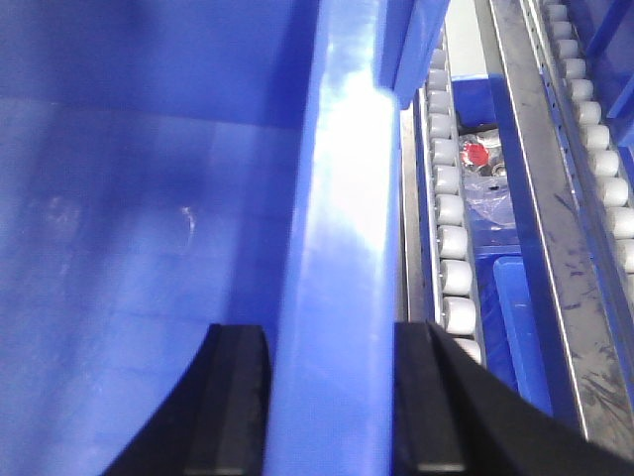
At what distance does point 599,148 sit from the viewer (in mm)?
513

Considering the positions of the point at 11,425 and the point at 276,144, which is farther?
the point at 276,144

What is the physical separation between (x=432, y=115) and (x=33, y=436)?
442mm

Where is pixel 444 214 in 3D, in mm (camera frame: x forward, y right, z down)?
(455, 119, -7)

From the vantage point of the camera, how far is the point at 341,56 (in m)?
0.120

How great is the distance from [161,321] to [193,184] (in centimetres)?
8.0

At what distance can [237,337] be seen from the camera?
0.336 ft

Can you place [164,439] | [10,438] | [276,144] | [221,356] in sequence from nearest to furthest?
[164,439]
[221,356]
[10,438]
[276,144]

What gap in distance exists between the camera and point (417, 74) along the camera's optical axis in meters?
0.473

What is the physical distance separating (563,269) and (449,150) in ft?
0.540

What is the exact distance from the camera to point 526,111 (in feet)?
1.614

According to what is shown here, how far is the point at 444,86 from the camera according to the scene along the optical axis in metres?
0.548

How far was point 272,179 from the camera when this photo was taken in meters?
0.298

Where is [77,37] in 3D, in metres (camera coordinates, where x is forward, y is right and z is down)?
(0.250, -0.121, -0.094)

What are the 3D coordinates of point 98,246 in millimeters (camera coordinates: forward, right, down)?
(270, -119, 13)

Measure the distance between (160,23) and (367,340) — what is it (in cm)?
20.7

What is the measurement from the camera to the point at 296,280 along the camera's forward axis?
0.094 m

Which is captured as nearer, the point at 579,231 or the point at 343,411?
the point at 343,411

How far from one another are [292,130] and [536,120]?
29.1cm

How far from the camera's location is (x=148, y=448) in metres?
0.073

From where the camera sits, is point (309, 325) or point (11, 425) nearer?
point (309, 325)

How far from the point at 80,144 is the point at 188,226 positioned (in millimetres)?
89

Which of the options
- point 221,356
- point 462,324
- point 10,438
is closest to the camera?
point 221,356
